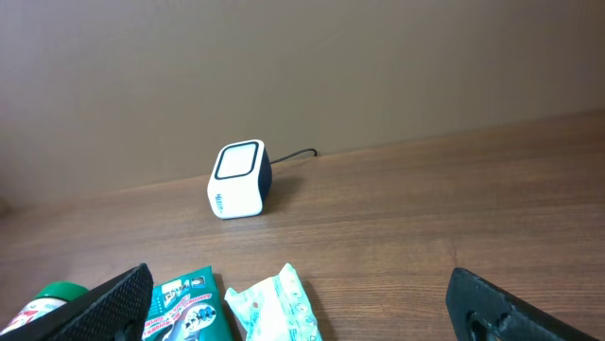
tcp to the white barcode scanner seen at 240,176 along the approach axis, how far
Approximately 36.8 centimeters.
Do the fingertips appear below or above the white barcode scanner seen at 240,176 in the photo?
Below.
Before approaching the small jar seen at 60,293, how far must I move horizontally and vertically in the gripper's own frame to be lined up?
Left 26.8 centimeters; down 19.5 centimeters.
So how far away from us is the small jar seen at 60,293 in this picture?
Approximately 33.8 centimeters.
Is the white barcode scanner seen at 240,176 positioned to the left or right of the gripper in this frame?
Left.
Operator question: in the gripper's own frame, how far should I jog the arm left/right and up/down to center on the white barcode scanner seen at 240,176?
Left 9.7 centimeters; down 14.3 centimeters.
